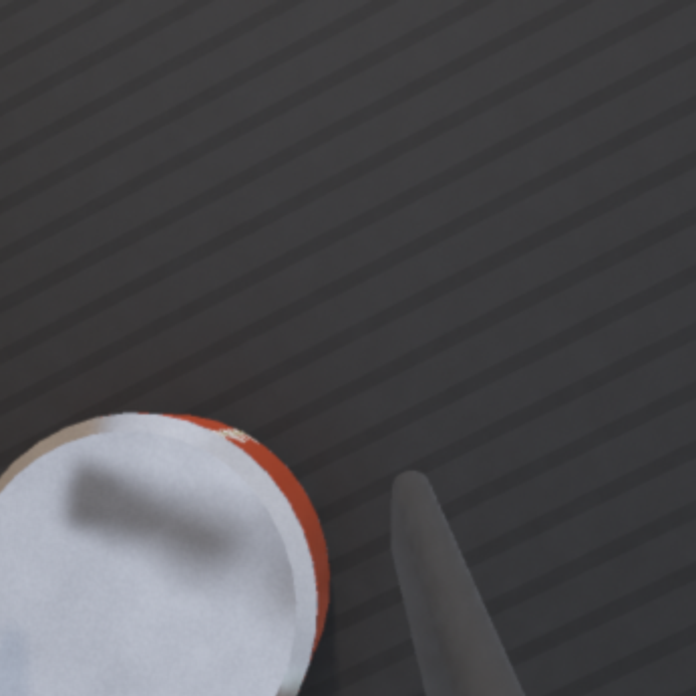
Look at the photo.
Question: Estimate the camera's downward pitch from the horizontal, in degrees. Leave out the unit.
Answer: 82

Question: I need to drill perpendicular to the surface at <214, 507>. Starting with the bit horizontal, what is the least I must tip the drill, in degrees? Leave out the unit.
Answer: 90

